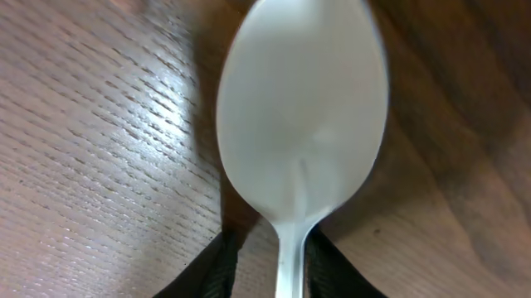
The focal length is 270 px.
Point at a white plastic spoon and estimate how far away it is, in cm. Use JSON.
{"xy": [303, 124], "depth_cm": 6.9}
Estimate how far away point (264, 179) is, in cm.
7.6
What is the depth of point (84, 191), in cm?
8.5
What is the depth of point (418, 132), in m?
0.075
